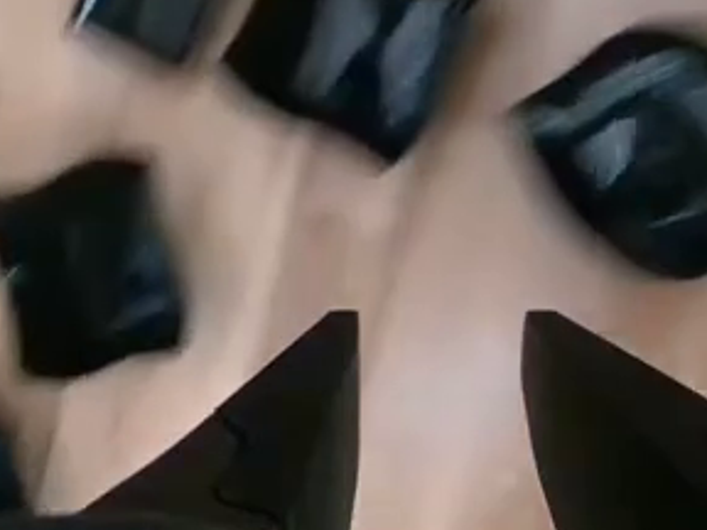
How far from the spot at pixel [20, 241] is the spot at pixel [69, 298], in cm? 3 centimetres
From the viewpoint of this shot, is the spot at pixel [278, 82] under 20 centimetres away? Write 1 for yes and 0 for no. 0
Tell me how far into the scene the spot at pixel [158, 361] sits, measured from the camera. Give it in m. 0.36 metres
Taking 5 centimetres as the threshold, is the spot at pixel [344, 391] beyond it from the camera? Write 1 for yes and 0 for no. 1
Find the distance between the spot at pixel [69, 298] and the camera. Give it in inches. 13 inches
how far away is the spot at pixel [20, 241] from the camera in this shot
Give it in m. 0.33 metres
